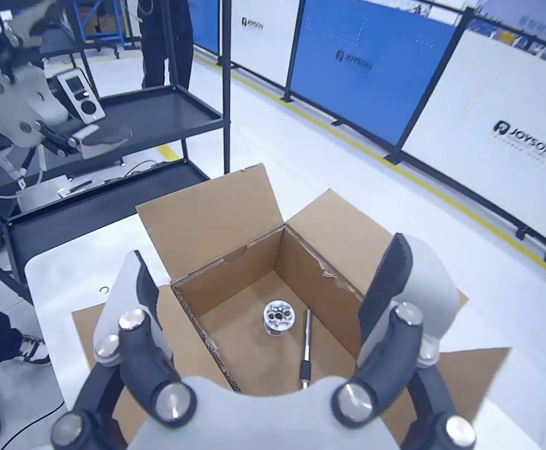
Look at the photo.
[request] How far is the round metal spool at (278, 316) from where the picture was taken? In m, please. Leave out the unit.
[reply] 0.440
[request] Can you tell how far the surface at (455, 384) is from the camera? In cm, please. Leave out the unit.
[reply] 23.8
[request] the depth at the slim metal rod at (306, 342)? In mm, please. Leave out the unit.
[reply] 457
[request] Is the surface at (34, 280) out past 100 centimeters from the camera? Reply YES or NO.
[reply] NO
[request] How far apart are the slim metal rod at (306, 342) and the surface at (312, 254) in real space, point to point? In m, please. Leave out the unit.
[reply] 0.173
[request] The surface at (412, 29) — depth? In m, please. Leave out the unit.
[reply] 1.641
